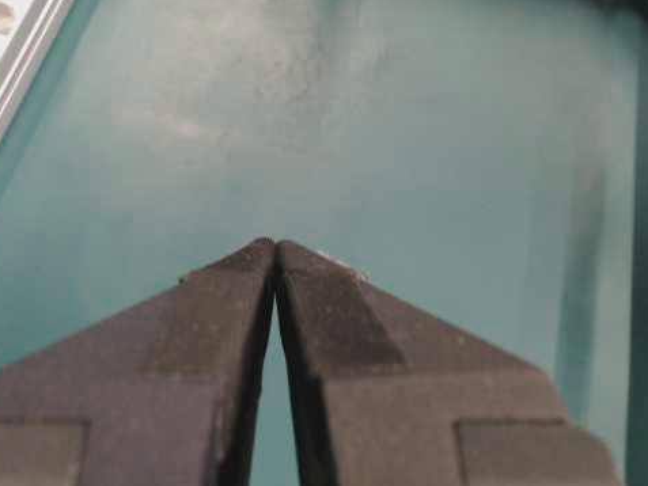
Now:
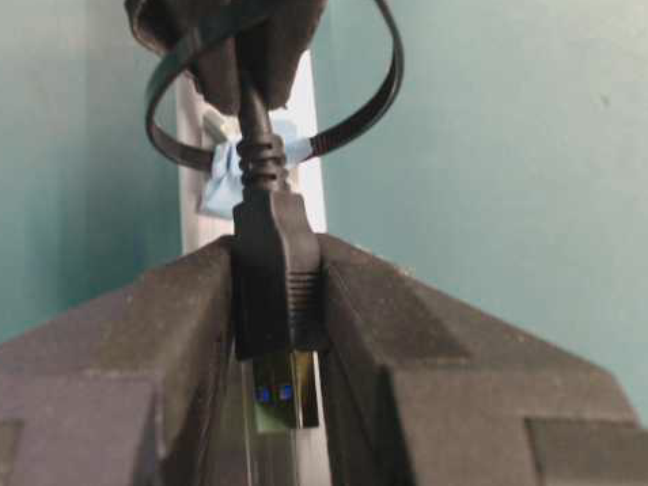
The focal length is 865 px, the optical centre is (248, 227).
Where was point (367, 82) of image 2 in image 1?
out of view
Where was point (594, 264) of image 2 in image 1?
out of view
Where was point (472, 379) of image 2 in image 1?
on the gripper
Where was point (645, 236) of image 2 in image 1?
out of view
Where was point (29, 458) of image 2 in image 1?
on the gripper
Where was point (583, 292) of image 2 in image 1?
out of view
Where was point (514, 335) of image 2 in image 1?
on the gripper
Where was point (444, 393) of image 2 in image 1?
on the gripper
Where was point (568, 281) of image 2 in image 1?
out of view
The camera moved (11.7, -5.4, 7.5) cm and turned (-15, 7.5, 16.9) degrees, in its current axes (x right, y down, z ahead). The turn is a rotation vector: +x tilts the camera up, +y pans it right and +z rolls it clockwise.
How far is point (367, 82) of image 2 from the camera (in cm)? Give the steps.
Match in image 1: out of view, so can't triangulate
Depth by eye ≈ 21.9 cm
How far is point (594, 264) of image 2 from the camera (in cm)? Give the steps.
Match in image 1: out of view, so can't triangulate
Depth by eye ≈ 20.8 cm
